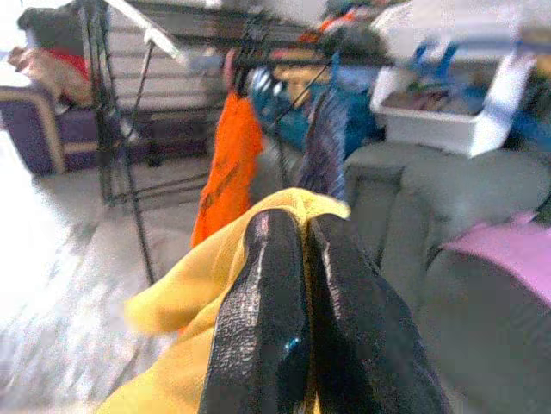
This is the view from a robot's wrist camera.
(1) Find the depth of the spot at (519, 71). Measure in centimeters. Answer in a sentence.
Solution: The spot at (519, 71) is at a depth of 104.5 centimetres.
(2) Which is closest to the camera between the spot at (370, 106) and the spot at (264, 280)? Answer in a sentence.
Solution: Of the spot at (370, 106) and the spot at (264, 280), the camera is closer to the spot at (264, 280).
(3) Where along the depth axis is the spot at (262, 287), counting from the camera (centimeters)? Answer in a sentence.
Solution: The spot at (262, 287) is at a depth of 6.2 centimetres.
